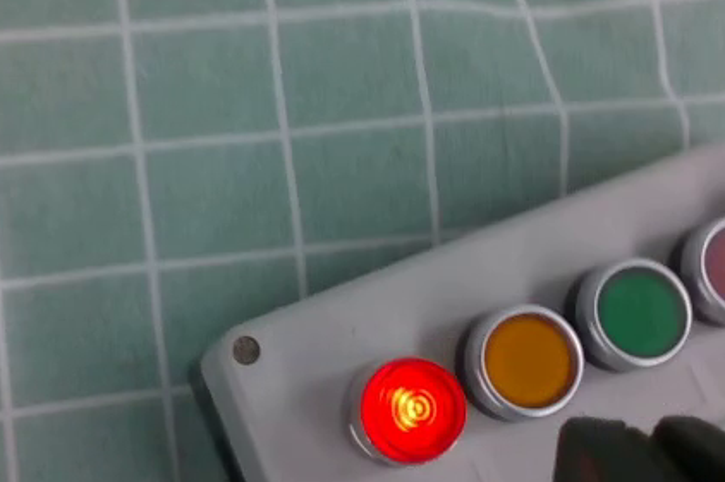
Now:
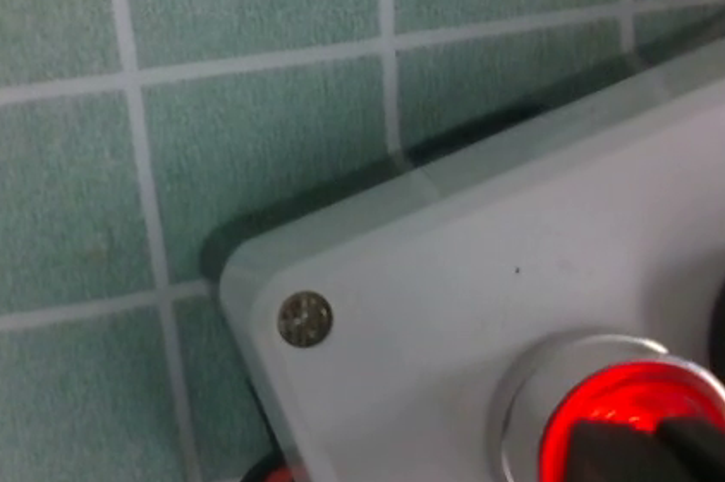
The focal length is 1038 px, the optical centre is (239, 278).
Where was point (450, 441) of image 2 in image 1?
[322, 417]
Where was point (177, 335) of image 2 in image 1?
[174, 418]
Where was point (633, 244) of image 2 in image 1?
[409, 319]
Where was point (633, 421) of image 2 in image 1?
[406, 392]
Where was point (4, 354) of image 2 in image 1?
[68, 426]
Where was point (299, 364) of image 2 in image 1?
[244, 373]
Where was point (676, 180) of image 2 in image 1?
[428, 289]
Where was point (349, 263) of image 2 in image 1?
[269, 322]
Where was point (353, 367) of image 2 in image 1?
[271, 375]
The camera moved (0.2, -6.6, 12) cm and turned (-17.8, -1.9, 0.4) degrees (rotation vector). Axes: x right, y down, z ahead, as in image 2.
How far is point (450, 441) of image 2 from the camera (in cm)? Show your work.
Same point in image 1: (322, 417)
Lens distortion: small
Corrected for the turn = (322, 417) rotated by (17.8, 1.9, -0.4) degrees = (358, 91)
Parallax in y = 91 − 441 = -350 px
Pixels from centre = 91 − 278 = -187 px
Depth = (focal length × move down − pixels from centre × move ahead) ÷ parallax = (1038 × (-6.6) − (-187) × 12) ÷ (-350) = (-6850.8 − (-2244)) ÷ (-350) = -4606.8 ÷ (-350) = 13.2 cm
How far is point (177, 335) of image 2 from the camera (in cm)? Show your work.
Same point in image 1: (174, 418)
Lens distortion: small
Corrected for the turn = (174, 418) rotated by (17.8, 1.9, -0.4) degrees = (208, 93)
Parallax in y = 93 − 335 = -242 px
Pixels from centre = 93 − 278 = -185 px
Depth = (focal length × move down − pixels from centre × move ahead) ÷ parallax = (1038 × (-6.6) − (-185) × 12) ÷ (-242) = (-6850.8 − (-2220)) ÷ (-242) = -4630.8 ÷ (-242) = 19.1 cm
